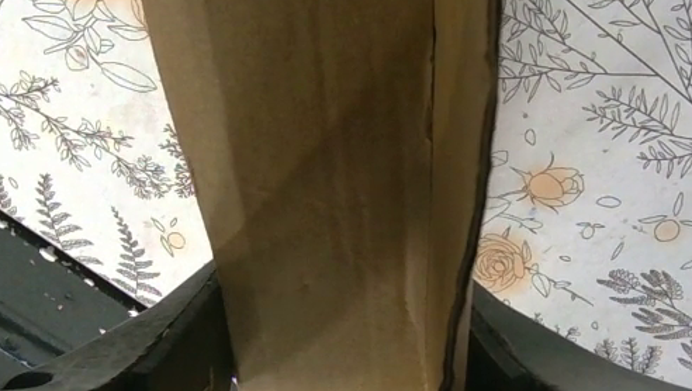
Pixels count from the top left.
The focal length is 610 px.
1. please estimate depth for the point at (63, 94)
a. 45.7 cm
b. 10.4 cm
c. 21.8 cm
c.
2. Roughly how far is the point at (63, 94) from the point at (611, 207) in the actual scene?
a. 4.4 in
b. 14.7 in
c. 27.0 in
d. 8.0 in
d.
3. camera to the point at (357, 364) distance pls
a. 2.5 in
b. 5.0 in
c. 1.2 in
b.
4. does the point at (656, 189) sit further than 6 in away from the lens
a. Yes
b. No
a.
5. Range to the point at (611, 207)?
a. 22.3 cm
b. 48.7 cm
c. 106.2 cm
a.
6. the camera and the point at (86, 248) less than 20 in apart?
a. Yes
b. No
a.
